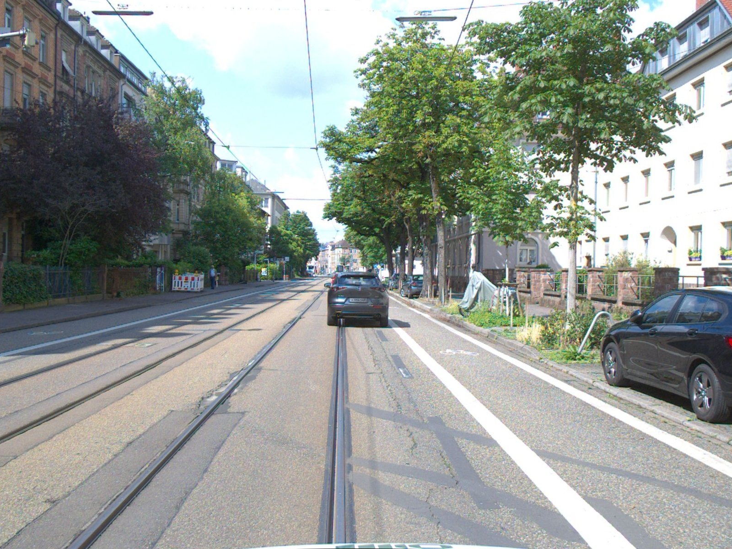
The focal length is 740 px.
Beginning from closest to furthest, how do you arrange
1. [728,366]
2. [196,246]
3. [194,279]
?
[728,366] → [194,279] → [196,246]

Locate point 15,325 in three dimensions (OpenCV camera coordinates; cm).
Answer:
(-951, 132, 1989)

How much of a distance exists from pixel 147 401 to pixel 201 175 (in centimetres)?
4247

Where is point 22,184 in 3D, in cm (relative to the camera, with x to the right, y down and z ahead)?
(-1446, -363, 3089)

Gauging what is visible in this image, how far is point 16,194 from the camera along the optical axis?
98.4ft

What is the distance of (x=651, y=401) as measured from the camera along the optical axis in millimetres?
9532

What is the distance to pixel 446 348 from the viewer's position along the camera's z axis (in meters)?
15.8

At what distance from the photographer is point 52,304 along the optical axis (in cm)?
2780

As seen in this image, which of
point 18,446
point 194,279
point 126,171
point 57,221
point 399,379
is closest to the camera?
point 18,446

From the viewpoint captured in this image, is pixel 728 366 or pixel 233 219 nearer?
pixel 728 366

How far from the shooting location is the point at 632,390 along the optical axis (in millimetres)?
10429

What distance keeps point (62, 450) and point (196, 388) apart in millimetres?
3470

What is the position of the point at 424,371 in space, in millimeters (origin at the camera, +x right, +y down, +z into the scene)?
(942, 1477, 11867)

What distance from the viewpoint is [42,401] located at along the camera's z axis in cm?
867

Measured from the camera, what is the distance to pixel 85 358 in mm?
12751

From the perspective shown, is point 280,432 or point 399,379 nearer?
point 280,432

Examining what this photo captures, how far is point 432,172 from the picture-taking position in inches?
1413

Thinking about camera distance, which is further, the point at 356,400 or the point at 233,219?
the point at 233,219

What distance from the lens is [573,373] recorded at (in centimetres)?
1244

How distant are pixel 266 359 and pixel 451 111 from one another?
26.2 m

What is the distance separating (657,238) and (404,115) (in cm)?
1332

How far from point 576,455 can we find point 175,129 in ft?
156

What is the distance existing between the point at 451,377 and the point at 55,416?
223 inches
